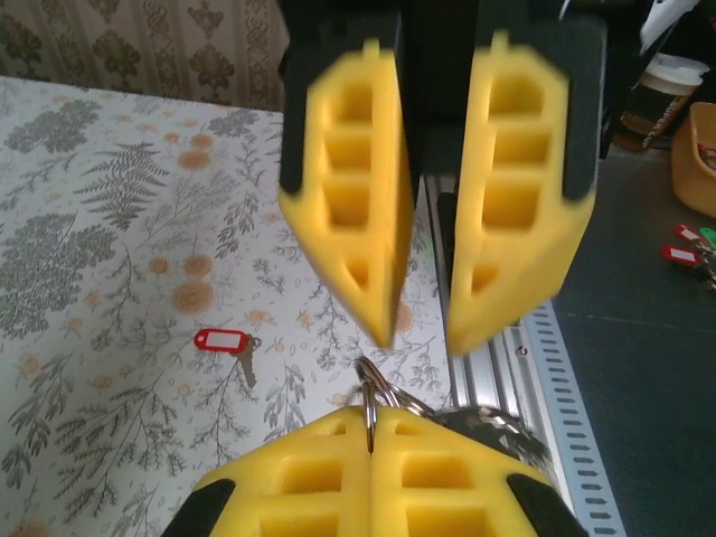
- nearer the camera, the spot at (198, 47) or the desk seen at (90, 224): The desk seen at (90, 224)
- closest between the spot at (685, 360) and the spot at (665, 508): The spot at (665, 508)
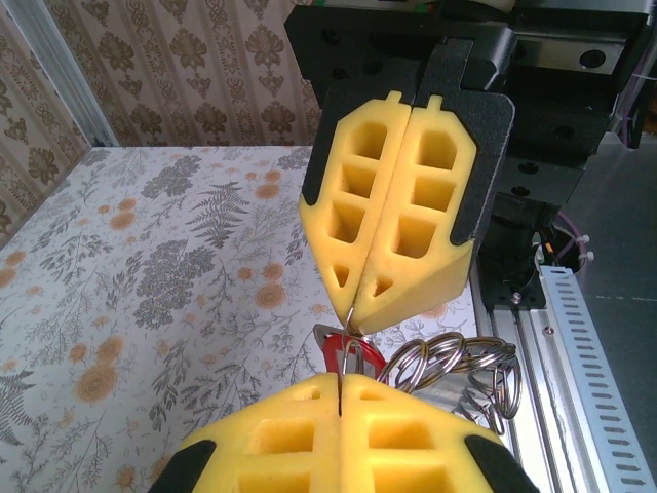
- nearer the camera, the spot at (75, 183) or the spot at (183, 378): The spot at (183, 378)
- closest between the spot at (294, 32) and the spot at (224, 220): The spot at (294, 32)
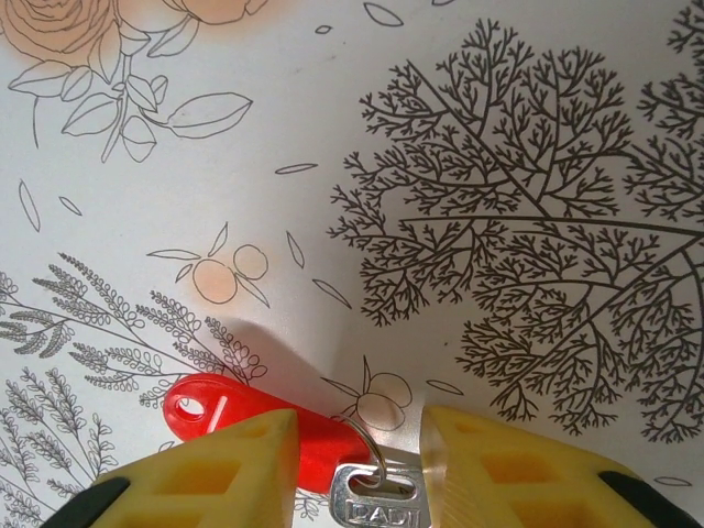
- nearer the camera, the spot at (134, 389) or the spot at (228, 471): The spot at (228, 471)
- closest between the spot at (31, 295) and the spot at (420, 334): The spot at (420, 334)
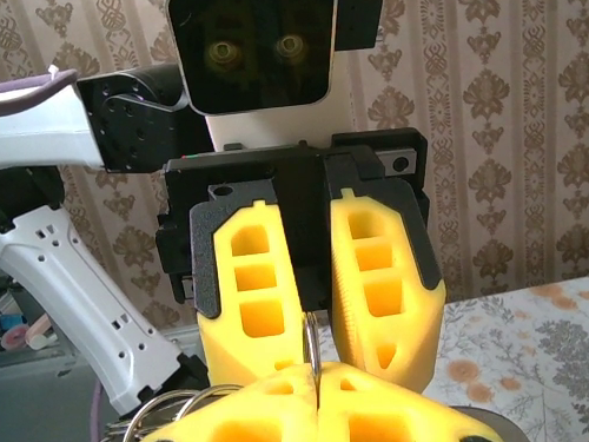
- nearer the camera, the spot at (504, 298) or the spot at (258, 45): The spot at (258, 45)
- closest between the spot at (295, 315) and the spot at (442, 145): The spot at (295, 315)
